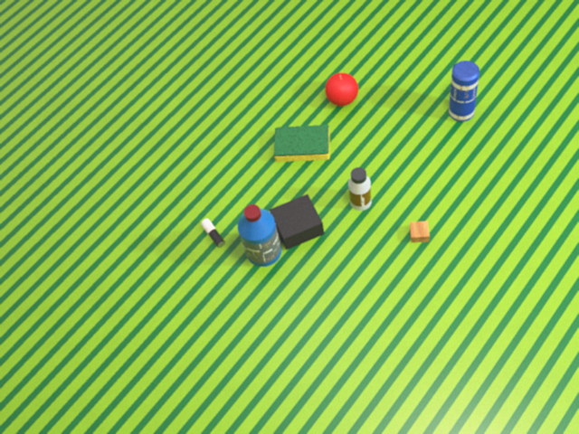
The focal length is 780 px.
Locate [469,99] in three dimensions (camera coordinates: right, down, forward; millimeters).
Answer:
(362, -237, 1553)

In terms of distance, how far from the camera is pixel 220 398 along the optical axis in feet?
4.465

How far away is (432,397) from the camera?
1.316m

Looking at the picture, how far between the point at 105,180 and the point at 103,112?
191mm

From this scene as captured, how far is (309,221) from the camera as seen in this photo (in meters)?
1.479

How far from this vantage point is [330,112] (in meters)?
1.672

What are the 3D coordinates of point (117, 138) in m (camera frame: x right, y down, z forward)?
(-0.379, -0.172, 1.705)

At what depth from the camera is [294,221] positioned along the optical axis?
4.871 feet

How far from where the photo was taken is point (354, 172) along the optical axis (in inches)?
57.61

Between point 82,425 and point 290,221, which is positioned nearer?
point 82,425

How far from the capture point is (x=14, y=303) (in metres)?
1.514

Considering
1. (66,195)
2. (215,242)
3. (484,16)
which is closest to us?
(215,242)

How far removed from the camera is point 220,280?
1.486 m

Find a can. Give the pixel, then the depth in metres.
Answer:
(463, 90), 1.531 metres

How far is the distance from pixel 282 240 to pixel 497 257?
0.403 metres

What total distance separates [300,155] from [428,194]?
0.272 metres

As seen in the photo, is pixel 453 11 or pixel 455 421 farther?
pixel 453 11

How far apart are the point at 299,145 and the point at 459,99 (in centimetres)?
33.4
